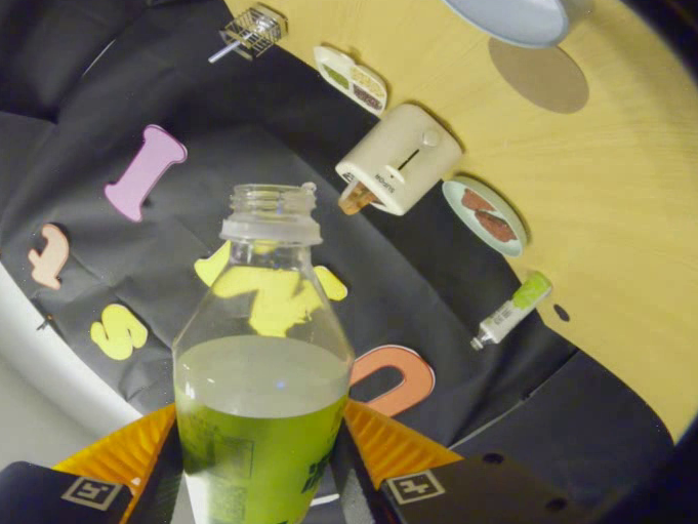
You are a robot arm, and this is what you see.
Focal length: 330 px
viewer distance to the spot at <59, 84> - 539 mm
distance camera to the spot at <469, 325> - 822 mm
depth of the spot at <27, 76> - 412 mm
